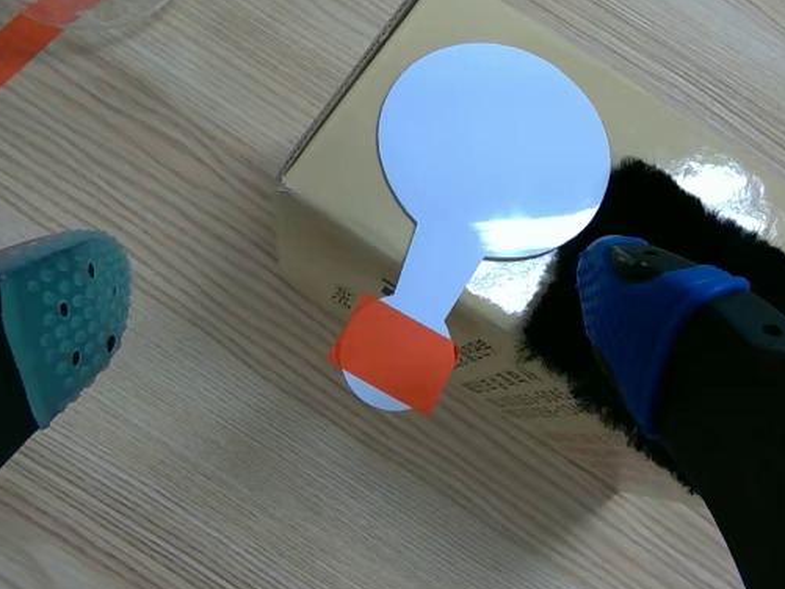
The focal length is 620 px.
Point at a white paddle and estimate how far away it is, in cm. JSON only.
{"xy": [488, 152], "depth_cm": 18.1}
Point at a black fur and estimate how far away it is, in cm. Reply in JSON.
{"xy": [746, 238], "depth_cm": 18.0}
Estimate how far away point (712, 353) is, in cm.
8.6
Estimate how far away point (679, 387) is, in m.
0.094
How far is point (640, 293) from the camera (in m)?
0.100
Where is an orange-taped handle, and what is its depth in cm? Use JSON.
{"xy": [394, 361], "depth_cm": 15.9}
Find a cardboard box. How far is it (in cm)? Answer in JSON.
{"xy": [636, 129], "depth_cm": 19.4}
